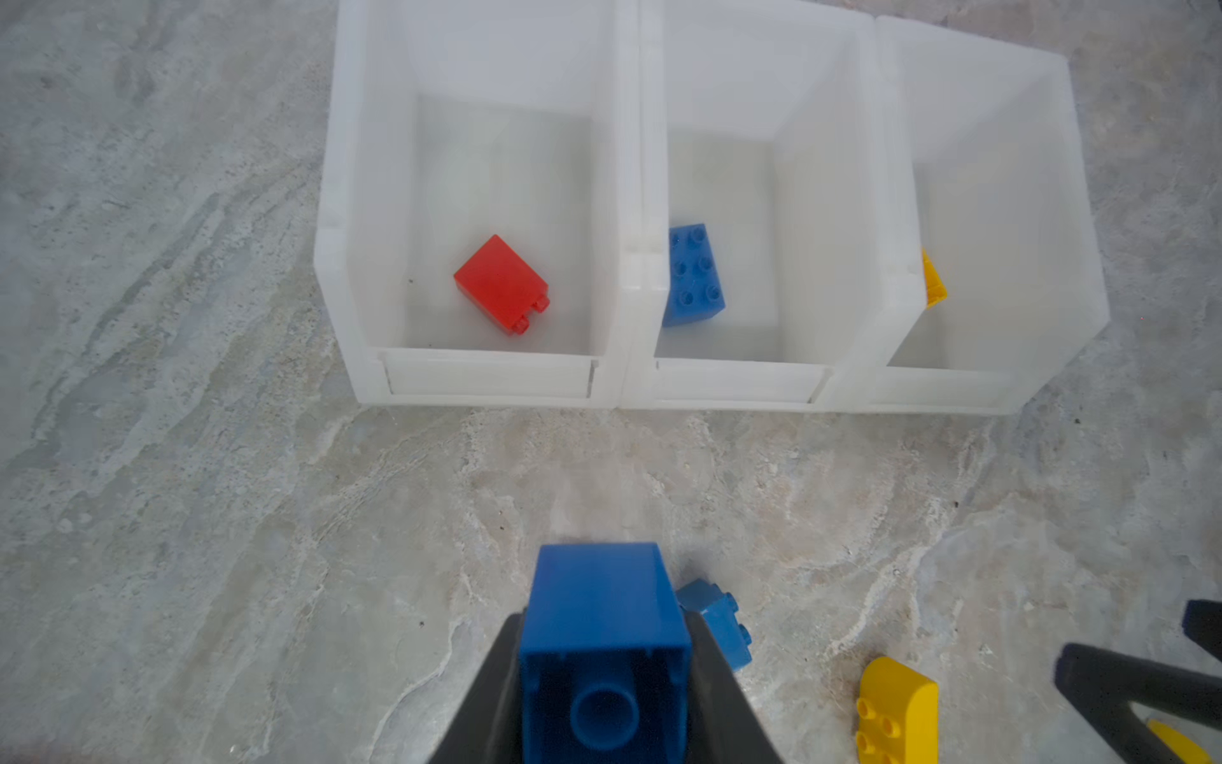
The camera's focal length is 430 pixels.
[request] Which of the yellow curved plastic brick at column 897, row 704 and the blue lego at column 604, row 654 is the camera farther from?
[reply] yellow curved plastic brick
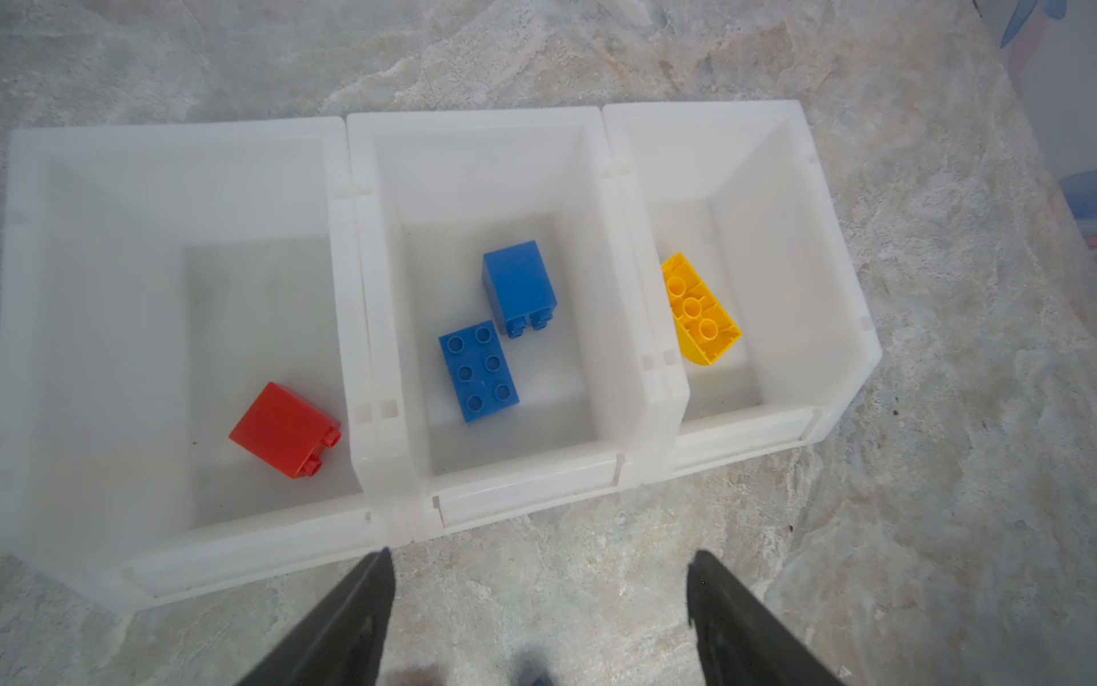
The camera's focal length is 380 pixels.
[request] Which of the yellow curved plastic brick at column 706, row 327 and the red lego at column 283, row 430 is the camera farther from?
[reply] yellow curved plastic brick
